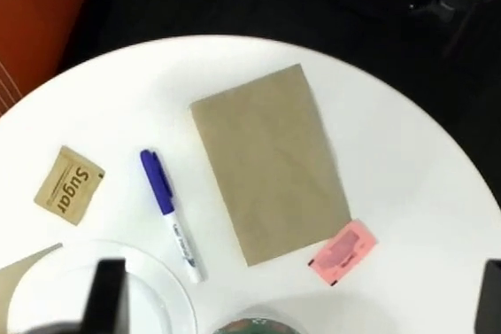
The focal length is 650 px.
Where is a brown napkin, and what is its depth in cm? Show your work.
Position in the image: (258, 120)
Opposite edges: (245, 84), (304, 247)
Size in pixels = √((304 - 245)² + (247 - 84)²) = 173 px
True size ≈ 16.2 cm
Distance from the camera = focal length × true size / size in pixels = 650 × 16.2 / 173 = 60.9 cm
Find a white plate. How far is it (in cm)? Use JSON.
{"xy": [50, 295], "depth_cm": 64.1}
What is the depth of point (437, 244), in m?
0.611
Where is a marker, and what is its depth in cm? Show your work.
Position in the image: (160, 187)
Opposite edges: (146, 150), (199, 282)
Size in pixels = √((199 - 146)² + (282 - 150)²) = 142 px
True size ≈ 13.7 cm
Distance from the camera = focal length × true size / size in pixels = 650 × 13.7 / 142 = 62.7 cm
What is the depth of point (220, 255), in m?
0.625
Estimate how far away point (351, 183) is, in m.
0.603
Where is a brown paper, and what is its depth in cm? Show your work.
Position in the image: (73, 178)
Opposite edges: (55, 213), (84, 158)
Size in pixels = √((84 - 55)² + (213 - 158)²) = 62 px
True size ≈ 6.1 cm
Distance from the camera = focal length × true size / size in pixels = 650 × 6.1 / 62 = 64.0 cm
